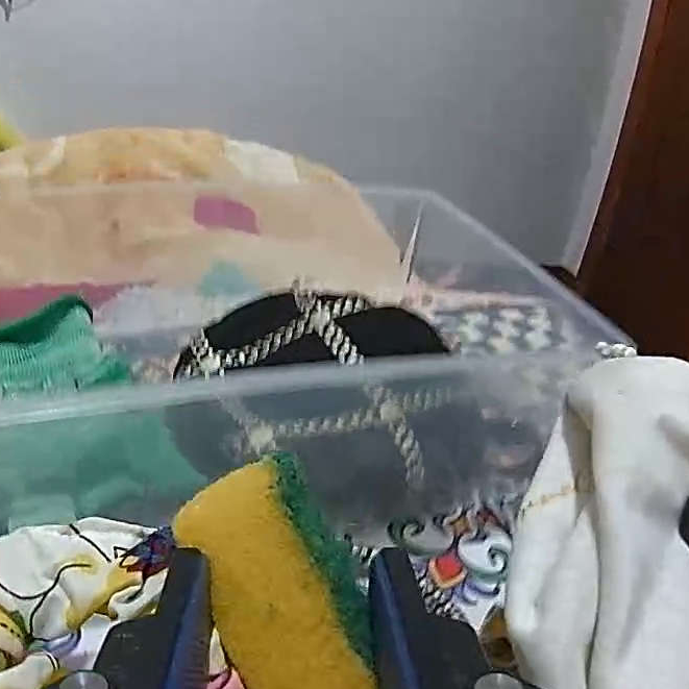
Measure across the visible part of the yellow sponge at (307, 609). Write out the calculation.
True size ≈ 2.8 cm
Endpoints: (224, 646), (357, 587)
Apparent size = √((357 - 224)² + (646 - 587)²) = 145 px
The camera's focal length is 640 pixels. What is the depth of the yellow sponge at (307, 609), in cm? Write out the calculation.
Distance from the camera = focal length × true size / apparent size = 640 × 2.8 / 145 = 12.4 cm
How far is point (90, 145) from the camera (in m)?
0.773
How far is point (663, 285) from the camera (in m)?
1.976
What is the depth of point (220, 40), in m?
1.429
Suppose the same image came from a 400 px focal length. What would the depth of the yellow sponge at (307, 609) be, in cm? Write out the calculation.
Distance from the camera = focal length × true size / apparent size = 400 × 2.8 / 145 = 7.7 cm
